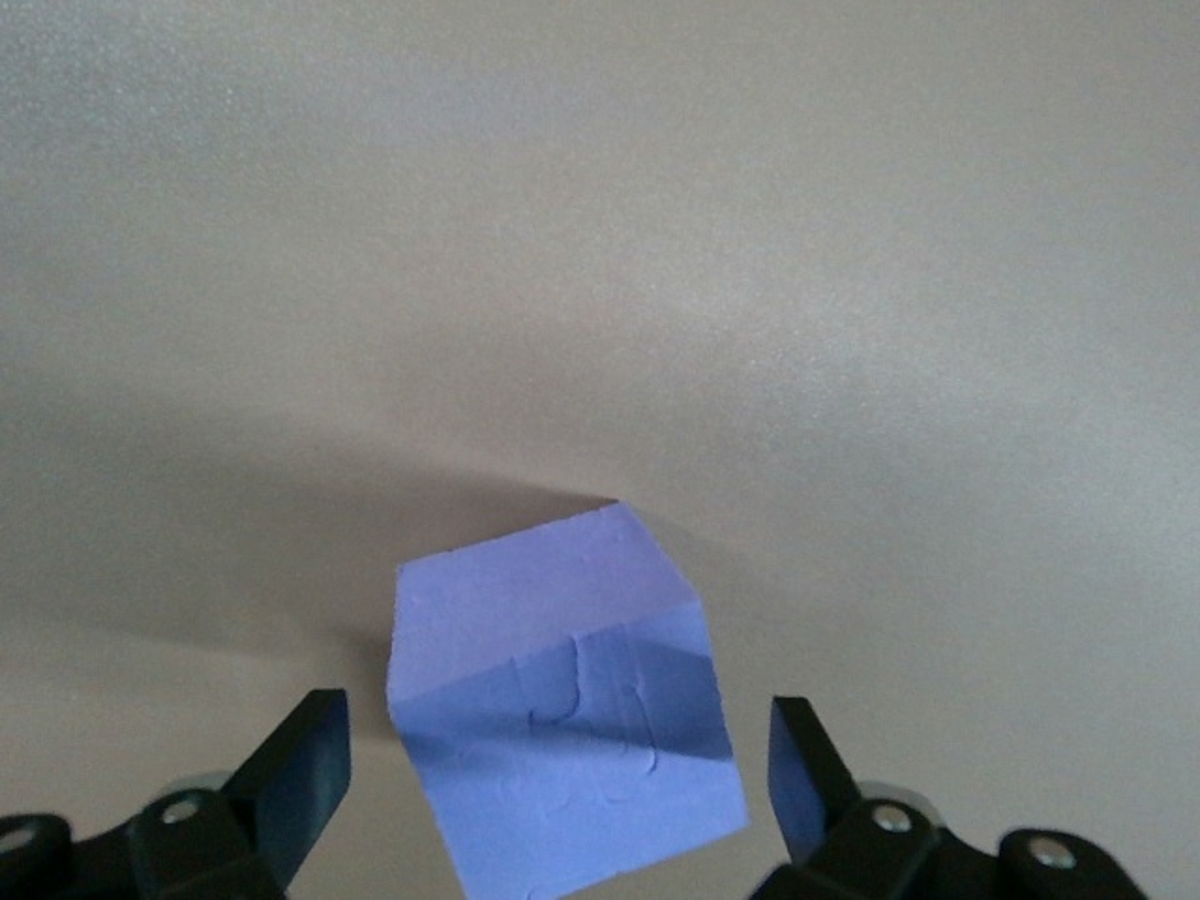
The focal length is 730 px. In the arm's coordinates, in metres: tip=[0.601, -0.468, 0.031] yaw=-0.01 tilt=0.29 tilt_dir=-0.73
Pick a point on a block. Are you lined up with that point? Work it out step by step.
Block: at (555, 698)
Where the gripper would land: (560, 732)
Offset right in the picture: about -0.003 m
Offset up in the picture: about 0.025 m
Picture right, in the arm's axes = (cos(yaw), sin(yaw)) = (cos(-0.01), sin(-0.01)) = (1.000, -0.010)
Picture up, in the arm's axes = (-sin(yaw), cos(yaw)) = (0.010, 1.000)
Move = offset right * picture right + offset up * picture up = -0.003 * (1.000, -0.010) + 0.025 * (0.010, 1.000) = (-0.003, 0.025) m
New position = tip + move = (0.601, -0.468) + (-0.003, 0.025) = (0.598, -0.443) m
Length of the move = sqrt((-0.003)^2 + 0.025^2) = 0.025 m
Lined up (within 0.02 m)? 0.025 >= 0.02, so no
